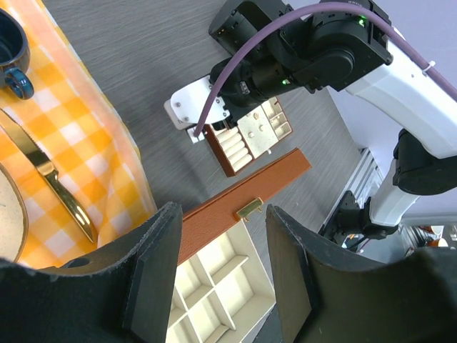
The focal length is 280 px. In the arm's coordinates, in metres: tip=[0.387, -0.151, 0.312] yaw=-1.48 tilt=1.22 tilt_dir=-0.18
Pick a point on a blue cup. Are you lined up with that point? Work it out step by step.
Blue cup: pixel (15, 51)
Where the gripper would land if it went straight down: (102, 229)
Error right in the image ≈ -0.121 m
Error up in the image ≈ 0.206 m
Image right, in the arm's axes = (cos(yaw), sin(yaw)) = (cos(-1.48), sin(-1.48)) = (0.091, -0.996)
Image up, in the arm's axes = (-sin(yaw), cos(yaw)) = (0.996, 0.091)
Move = error right × image right + error up × image up = -0.121 × (0.091, -0.996) + 0.206 × (0.996, 0.091) = (0.194, 0.139) m
Target = tip + move = (0.387, -0.151) + (0.194, 0.139) = (0.581, -0.012) m
Length of the move = √(0.194² + 0.139²) = 0.239 m
Lined up (within 0.02 m)? 0.239 ≥ 0.02, so no
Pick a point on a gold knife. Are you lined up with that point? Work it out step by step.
Gold knife: pixel (18, 135)
Where the gripper would land if it went straight down: (102, 229)
Error right in the image ≈ -0.104 m
Error up in the image ≈ 0.111 m
Image right, in the arm's axes = (cos(yaw), sin(yaw)) = (cos(-1.48), sin(-1.48)) = (0.091, -0.996)
Image up, in the arm's axes = (-sin(yaw), cos(yaw)) = (0.996, 0.091)
Move = error right × image right + error up × image up = -0.104 × (0.091, -0.996) + 0.111 × (0.996, 0.091) = (0.101, 0.114) m
Target = tip + move = (0.387, -0.151) + (0.101, 0.114) = (0.488, -0.037) m
Length of the move = √(0.101² + 0.114²) = 0.152 m
Lined up (within 0.02 m)? 0.152 ≥ 0.02, so no
